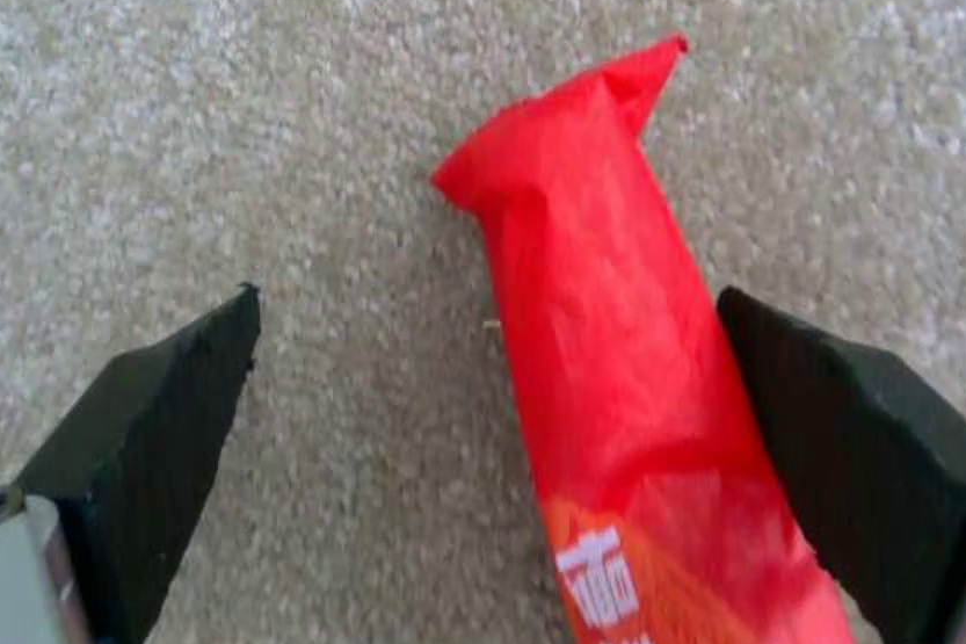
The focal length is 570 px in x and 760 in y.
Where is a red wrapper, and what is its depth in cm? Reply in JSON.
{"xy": [689, 571], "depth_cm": 9.4}
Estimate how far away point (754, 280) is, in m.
0.13
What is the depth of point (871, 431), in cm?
8.2
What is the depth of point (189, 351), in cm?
9.6
